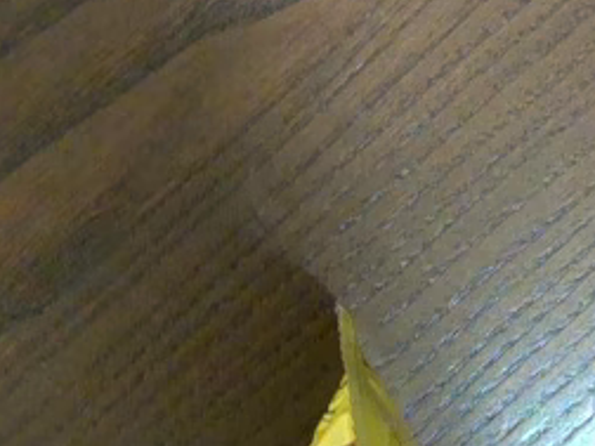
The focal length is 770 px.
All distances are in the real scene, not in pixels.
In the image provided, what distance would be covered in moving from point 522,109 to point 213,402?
6.9 centimetres

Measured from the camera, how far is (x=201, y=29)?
124mm

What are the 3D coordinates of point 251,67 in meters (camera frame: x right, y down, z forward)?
(-0.007, -0.025, 0.124)

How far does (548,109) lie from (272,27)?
4.6 centimetres

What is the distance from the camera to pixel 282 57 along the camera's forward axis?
0.405 ft

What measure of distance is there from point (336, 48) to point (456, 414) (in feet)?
0.204

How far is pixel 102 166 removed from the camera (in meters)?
0.126

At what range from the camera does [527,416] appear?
12.2cm

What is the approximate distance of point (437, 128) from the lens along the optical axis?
0.122 meters

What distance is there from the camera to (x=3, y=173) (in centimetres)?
12.7

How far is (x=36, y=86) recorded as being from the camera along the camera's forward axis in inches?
4.99

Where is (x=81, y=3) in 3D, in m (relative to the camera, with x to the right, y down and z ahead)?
(-0.033, -0.034, 0.126)

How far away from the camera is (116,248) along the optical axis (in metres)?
0.126

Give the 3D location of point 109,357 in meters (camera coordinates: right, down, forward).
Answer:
(-0.029, 0.022, 0.127)

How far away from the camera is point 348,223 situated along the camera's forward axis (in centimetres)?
12.3

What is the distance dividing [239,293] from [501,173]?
0.152 ft
